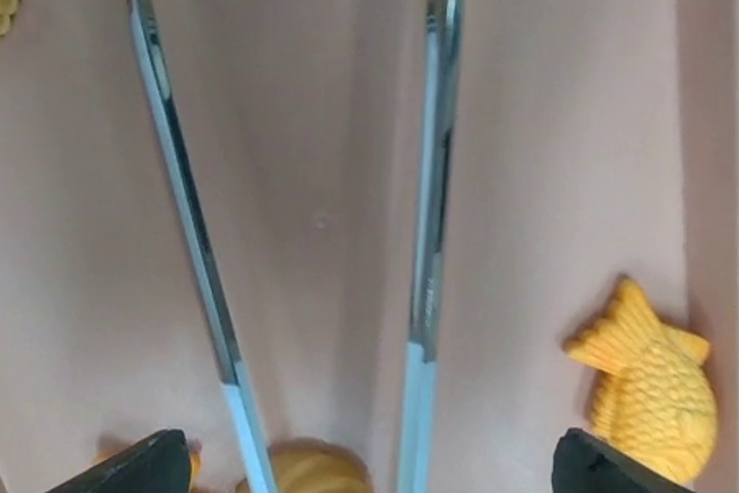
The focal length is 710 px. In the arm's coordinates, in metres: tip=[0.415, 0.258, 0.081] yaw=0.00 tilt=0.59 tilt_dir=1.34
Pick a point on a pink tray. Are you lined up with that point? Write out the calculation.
Pink tray: at (79, 232)
Spot straight below the gripper: (339, 361)
Gap right in the image ≈ -0.067 m
Gap up in the image ≈ 0.039 m
Image right, in the arm's axes = (cos(yaw), sin(yaw)) = (cos(0.00), sin(0.00)) = (1.000, 0.000)
Image up, in the arm's axes = (-sin(yaw), cos(yaw)) = (0.000, 1.000)
Move = gap right · image right + gap up · image up = -0.067 · (1.000, 0.000) + 0.039 · (0.000, 1.000) = (-0.067, 0.039) m
Target = tip + move = (0.415, 0.258) + (-0.067, 0.039) = (0.348, 0.297) m
Length of the move = √((-0.067)² + 0.039²) = 0.078 m
Lined up (within 0.02 m)? 0.078 ≥ 0.02, so no
